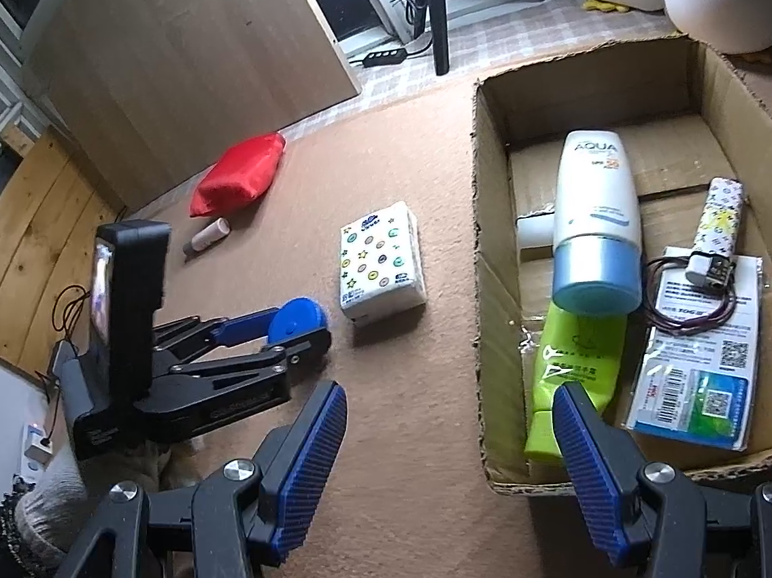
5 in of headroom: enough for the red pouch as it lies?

Yes.

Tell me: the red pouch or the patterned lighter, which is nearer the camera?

patterned lighter

